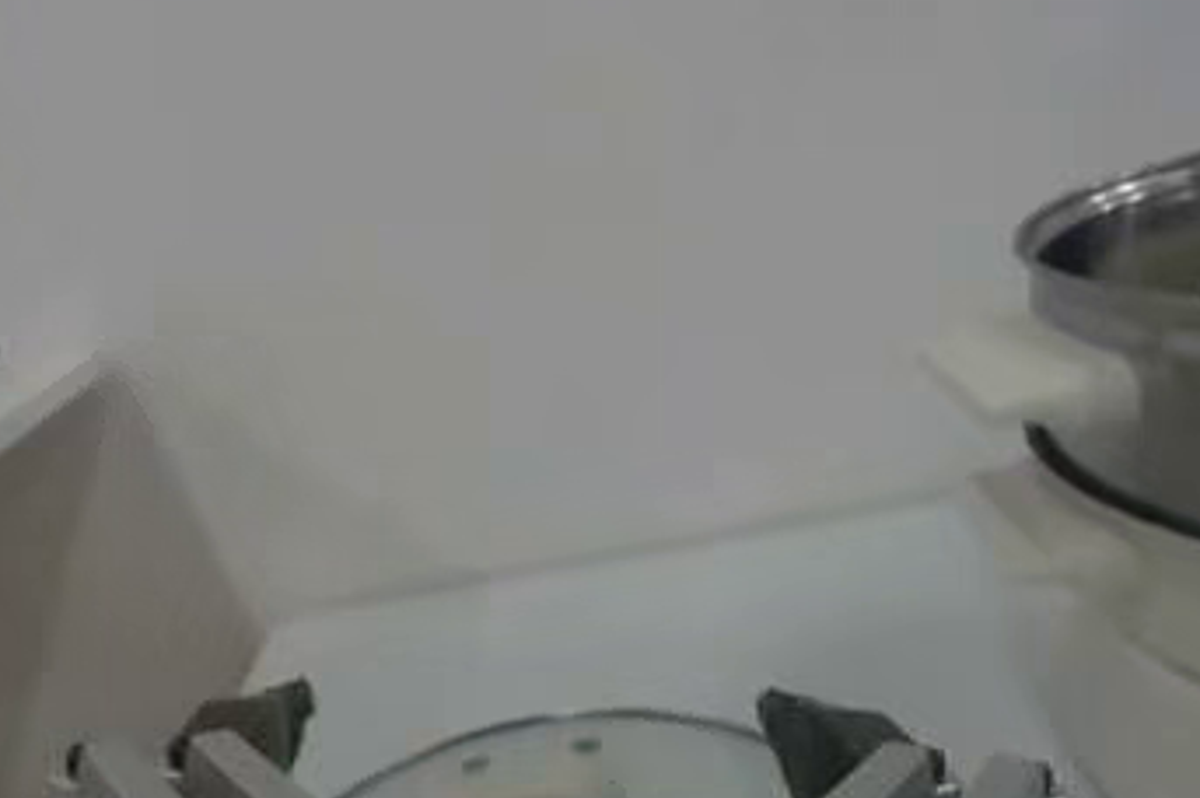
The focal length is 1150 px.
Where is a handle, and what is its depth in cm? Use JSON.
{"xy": [1016, 369], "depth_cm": 37.2}
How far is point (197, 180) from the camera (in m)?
0.710
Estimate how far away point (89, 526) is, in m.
0.786
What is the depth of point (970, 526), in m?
0.683
